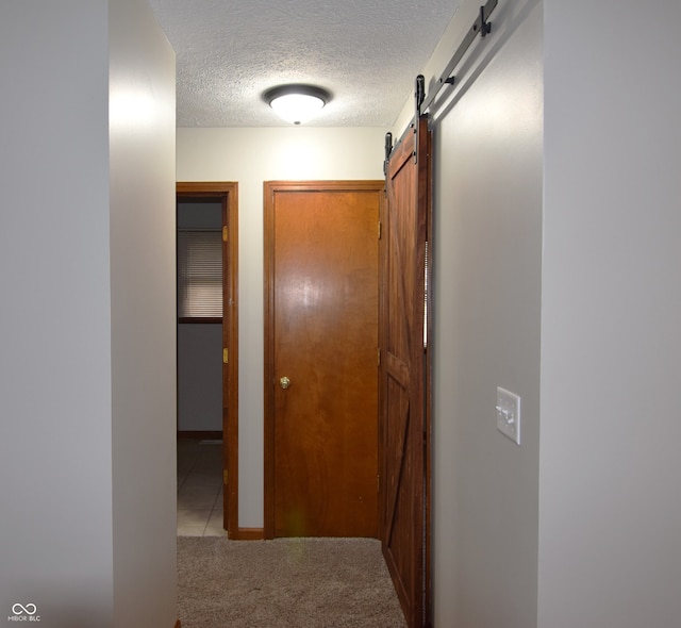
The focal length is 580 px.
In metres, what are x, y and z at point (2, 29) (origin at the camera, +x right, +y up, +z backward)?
(-0.94, 0.79, -1.60)

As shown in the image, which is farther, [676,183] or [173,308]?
[173,308]

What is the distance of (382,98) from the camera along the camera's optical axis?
297 cm

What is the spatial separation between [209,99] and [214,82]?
26 cm

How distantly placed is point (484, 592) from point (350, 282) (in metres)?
2.04

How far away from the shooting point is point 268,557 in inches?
129

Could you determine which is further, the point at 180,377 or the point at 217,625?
the point at 180,377

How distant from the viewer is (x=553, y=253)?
133cm

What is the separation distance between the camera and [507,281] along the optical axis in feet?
5.11

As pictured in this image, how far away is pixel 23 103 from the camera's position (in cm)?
162

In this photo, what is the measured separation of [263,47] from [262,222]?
4.09 ft

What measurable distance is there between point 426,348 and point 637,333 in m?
1.07

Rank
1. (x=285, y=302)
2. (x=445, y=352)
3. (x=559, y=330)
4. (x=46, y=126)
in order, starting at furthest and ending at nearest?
(x=285, y=302)
(x=445, y=352)
(x=46, y=126)
(x=559, y=330)

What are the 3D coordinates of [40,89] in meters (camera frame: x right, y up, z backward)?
(-0.84, 0.63, -1.62)

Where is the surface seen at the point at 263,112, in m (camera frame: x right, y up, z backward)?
(-0.43, 1.11, -3.20)

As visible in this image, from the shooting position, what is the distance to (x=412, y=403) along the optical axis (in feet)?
7.97

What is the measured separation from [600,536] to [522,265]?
2.23 feet

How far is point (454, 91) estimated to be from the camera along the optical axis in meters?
2.04

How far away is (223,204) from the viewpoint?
3.57 m

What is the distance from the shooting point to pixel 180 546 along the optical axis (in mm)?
3393

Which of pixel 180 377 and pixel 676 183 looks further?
pixel 180 377

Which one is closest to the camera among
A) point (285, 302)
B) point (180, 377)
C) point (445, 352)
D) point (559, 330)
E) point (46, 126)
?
point (559, 330)

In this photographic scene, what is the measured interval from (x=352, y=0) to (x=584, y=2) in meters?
0.88
